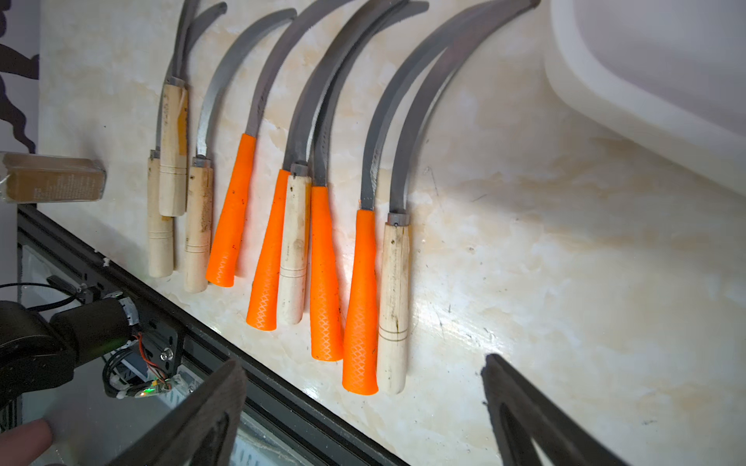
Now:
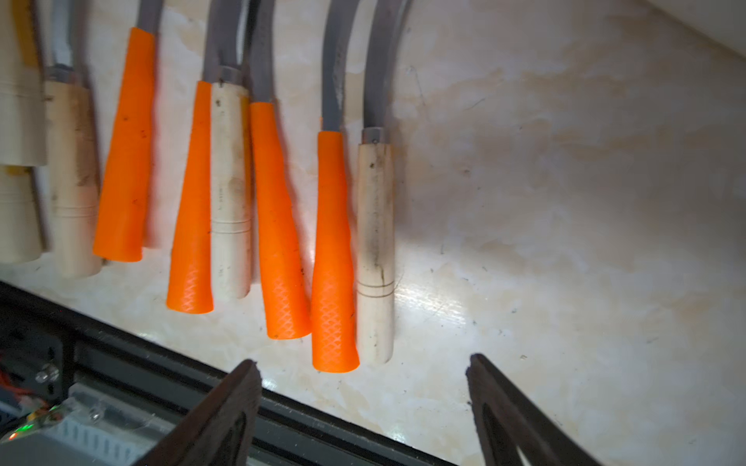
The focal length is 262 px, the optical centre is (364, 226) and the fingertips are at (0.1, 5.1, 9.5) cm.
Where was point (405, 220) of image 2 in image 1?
[420, 280]
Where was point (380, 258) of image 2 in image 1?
[395, 311]
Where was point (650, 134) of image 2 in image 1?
[636, 236]
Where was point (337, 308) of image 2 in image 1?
[363, 343]
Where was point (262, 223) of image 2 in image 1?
[313, 272]
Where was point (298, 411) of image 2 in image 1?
[331, 419]
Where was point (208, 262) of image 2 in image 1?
[275, 295]
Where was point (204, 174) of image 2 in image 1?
[279, 234]
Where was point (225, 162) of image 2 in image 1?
[292, 228]
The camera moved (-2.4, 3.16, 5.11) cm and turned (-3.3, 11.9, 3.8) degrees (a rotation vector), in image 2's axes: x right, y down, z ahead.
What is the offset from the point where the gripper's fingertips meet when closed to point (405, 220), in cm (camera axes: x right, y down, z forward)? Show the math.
Same point in image 1: (420, 280)
Lens distortion: small, but non-square pixels can throw off triangulation
Depth by eye ≈ 17.0 cm
Right of the camera = (x − centre x) × depth ÷ focal length = (405 − 364) × 17.0 ÷ 262 = 2.7 cm
Down from the camera = (y − centre y) × depth ÷ focal length = (220 − 226) × 17.0 ÷ 262 = -0.4 cm
From the fingertips = (right, down, depth) − fingertips = (2.7, -0.4, 17.0) − (0.1, 5.1, 9.5) = (2.6, -5.5, 7.5) cm
Is that point where the fingertips would close? no
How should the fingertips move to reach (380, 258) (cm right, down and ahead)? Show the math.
Same point in image 1: (395, 311)
Lens distortion: small, but non-square pixels can throw off triangulation
Depth by eye ≈ 15.8 cm
Right of the camera = (x − centre x) × depth ÷ focal length = (380 − 364) × 15.8 ÷ 262 = 1.0 cm
Down from the camera = (y − centre y) × depth ÷ focal length = (258 − 226) × 15.8 ÷ 262 = 1.9 cm
From the fingertips = (right, down, depth) − fingertips = (1.0, 1.9, 15.8) − (0.1, 5.1, 9.5) = (0.9, -3.2, 6.3) cm
Is that point where the fingertips would close? no
